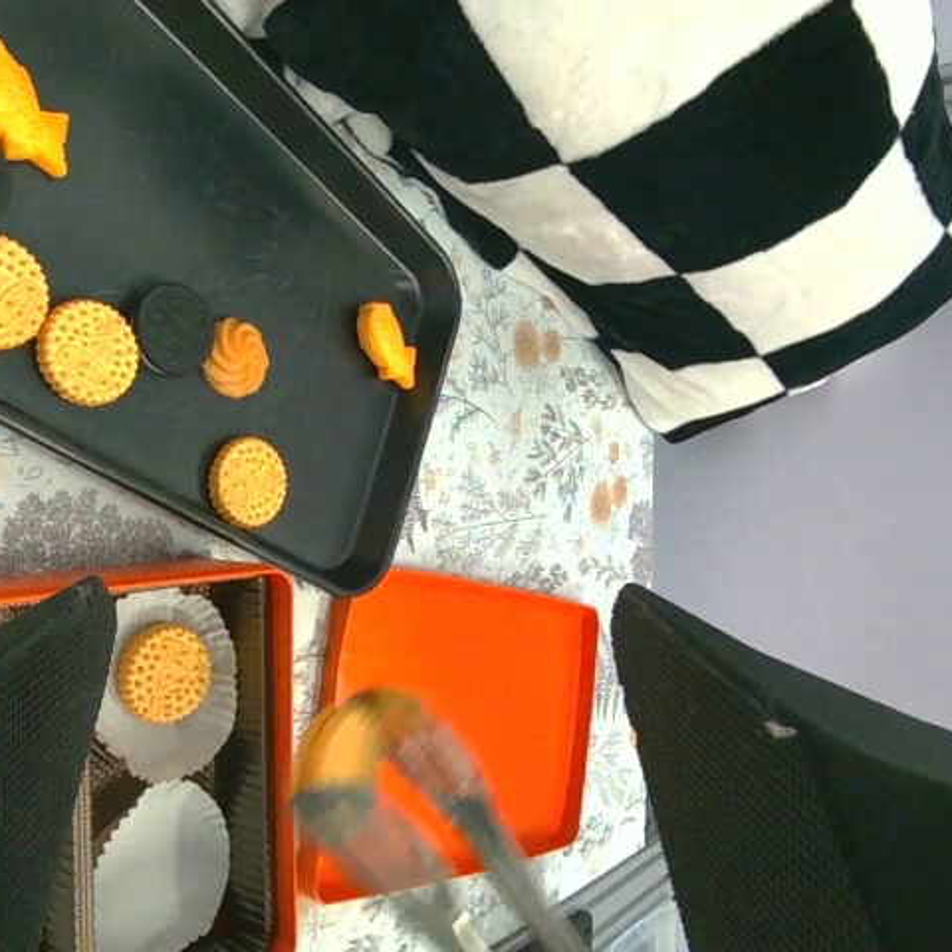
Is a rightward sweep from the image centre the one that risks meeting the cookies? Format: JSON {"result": "no"}
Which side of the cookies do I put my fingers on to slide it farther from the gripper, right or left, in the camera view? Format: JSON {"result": "right"}
